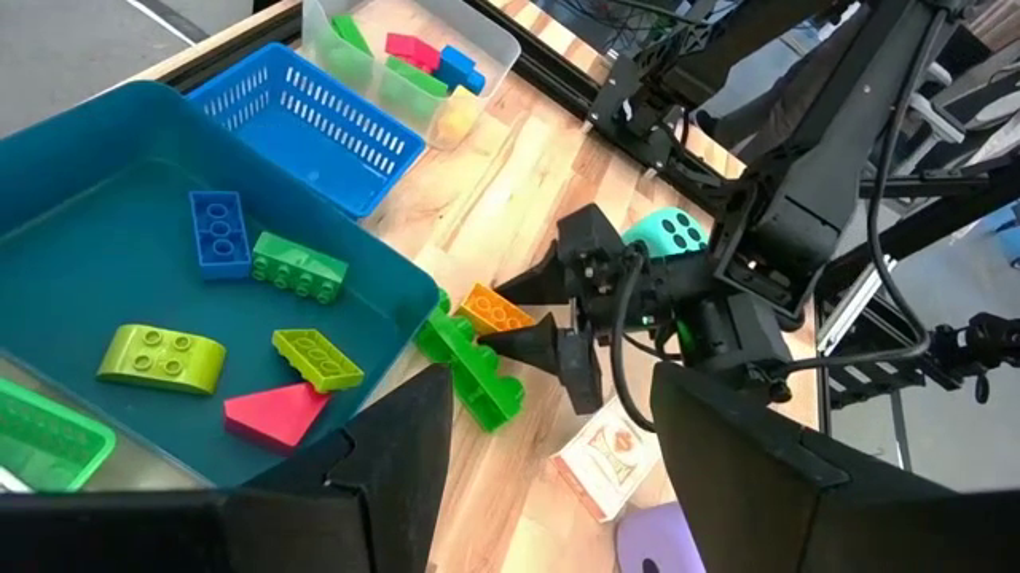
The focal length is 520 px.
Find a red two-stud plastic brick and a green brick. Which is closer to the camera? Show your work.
Red two-stud plastic brick: at (405, 46), depth ≈ 51.0 cm
Green brick: at (303, 271), depth ≈ 36.8 cm
Comparison: 36.8 < 51.0
Closer to the camera: green brick
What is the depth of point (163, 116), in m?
0.363
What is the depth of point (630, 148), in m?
0.675
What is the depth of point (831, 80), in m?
0.329
